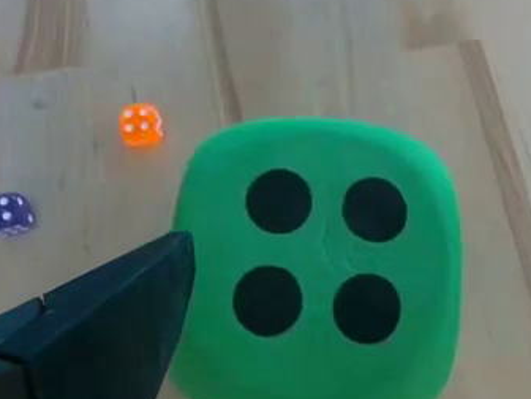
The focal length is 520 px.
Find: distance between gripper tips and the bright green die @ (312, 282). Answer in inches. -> 1.2 inches.
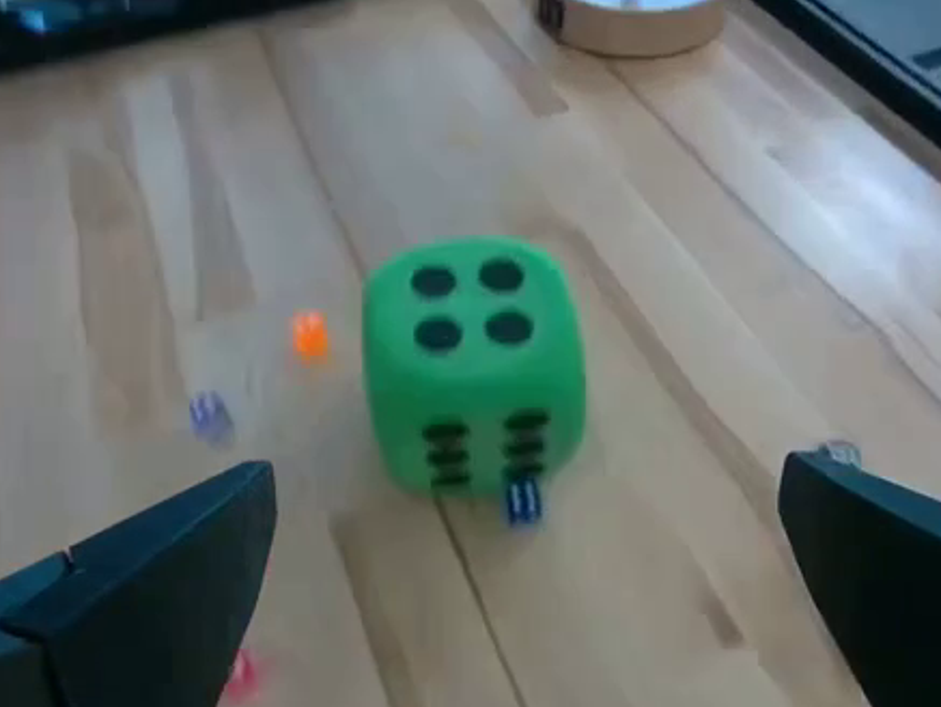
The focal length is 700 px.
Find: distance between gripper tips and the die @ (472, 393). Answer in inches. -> 5.1 inches.
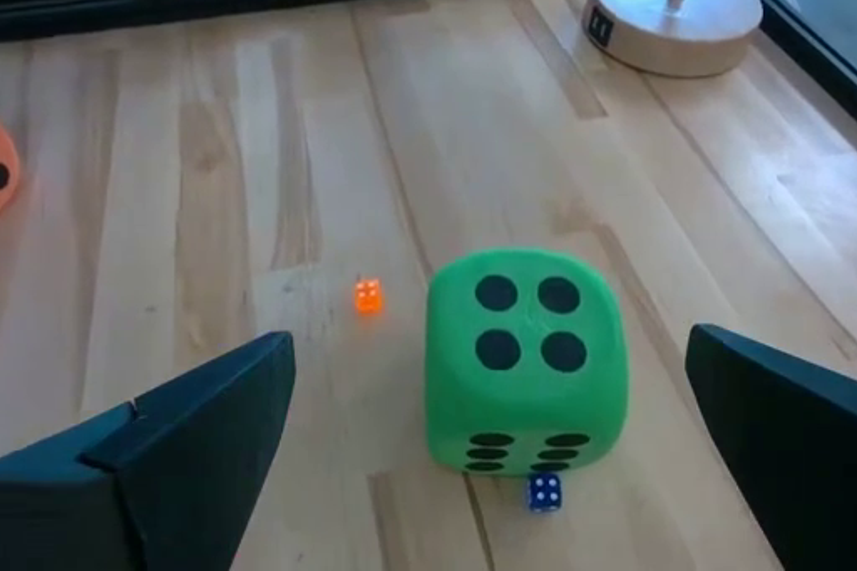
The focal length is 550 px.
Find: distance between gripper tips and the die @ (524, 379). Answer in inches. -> 3.7 inches.
